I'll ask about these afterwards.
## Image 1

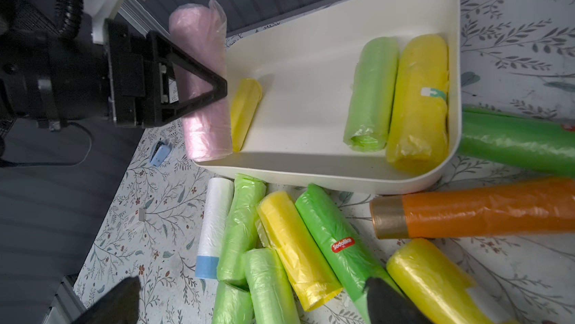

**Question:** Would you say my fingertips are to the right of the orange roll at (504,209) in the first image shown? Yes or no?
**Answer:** No

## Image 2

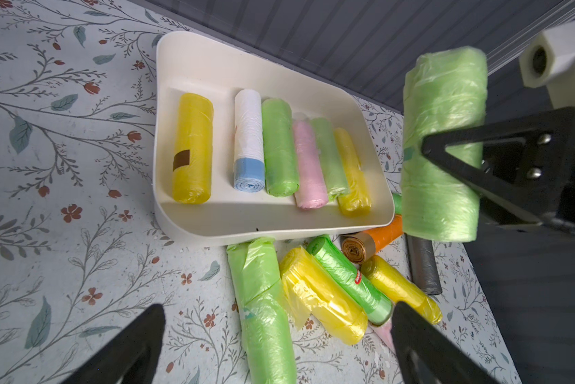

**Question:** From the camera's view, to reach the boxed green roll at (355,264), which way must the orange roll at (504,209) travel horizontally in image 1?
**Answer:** Left

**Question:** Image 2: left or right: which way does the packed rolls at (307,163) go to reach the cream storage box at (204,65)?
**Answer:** Left

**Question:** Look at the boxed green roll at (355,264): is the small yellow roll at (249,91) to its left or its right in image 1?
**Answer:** Left

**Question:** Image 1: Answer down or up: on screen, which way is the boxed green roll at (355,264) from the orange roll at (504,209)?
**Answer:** Down

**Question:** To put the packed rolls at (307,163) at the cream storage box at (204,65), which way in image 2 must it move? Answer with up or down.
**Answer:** Up

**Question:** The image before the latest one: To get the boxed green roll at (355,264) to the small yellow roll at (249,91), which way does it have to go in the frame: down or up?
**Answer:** Up

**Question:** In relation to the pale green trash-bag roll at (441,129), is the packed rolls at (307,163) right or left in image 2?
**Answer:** Left

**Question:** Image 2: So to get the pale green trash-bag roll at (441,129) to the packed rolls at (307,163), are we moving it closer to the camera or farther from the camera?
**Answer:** Farther

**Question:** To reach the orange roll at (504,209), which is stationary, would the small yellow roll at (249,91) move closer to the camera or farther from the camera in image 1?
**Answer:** Closer

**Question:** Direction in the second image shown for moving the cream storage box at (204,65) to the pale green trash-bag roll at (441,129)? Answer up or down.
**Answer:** Down

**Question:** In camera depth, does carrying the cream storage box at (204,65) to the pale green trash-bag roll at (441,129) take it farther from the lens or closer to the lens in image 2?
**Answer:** Closer

